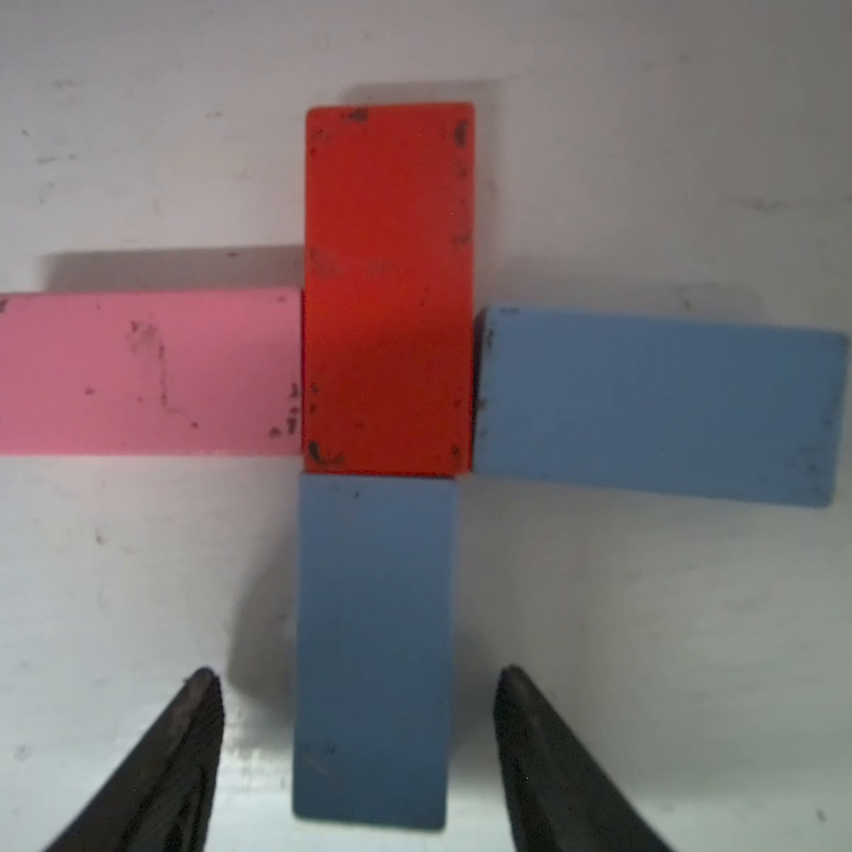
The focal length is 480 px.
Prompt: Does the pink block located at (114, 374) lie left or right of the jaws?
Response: left

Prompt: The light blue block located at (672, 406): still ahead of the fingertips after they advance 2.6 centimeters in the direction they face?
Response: no

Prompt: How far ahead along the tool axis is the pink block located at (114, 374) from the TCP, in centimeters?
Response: approximately 1.8 centimeters

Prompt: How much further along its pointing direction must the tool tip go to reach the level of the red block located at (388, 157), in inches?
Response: approximately 1.2 inches

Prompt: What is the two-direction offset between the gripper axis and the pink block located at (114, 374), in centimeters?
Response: left by 4.5 centimeters and up by 5.6 centimeters

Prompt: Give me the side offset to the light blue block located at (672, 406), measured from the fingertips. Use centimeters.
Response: right by 5.2 centimeters

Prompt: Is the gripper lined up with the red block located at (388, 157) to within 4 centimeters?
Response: no

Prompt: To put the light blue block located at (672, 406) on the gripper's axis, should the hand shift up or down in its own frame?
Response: up

